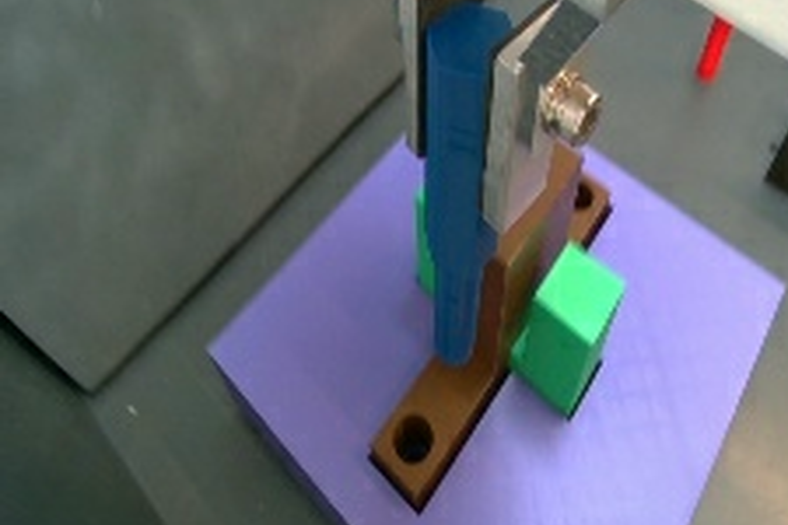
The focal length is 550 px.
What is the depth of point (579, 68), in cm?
47.8
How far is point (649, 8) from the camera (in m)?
0.514
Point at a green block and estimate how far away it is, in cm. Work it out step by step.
Pixel: (558, 348)
Endpoints: (529, 309), (601, 345)
Size in pixels = sqrt((601 - 529)^2 + (345 - 309)^2) = 80 px
Physical size ≈ 3.3 cm
Distance = focal length * physical size / size in pixels = 550 * 3.3 / 80 = 22.7 cm
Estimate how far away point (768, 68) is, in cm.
47.5
